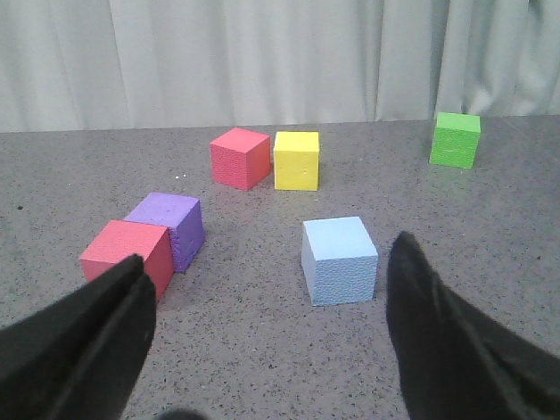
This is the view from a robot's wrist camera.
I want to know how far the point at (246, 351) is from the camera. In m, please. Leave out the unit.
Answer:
0.386
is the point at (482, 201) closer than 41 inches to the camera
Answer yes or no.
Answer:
Yes.
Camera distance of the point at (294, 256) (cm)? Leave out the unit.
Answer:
48.8
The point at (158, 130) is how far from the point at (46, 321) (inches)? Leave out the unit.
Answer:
29.2
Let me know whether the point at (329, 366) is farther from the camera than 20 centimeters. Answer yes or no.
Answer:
Yes.
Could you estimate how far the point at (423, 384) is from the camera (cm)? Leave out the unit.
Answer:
9.6
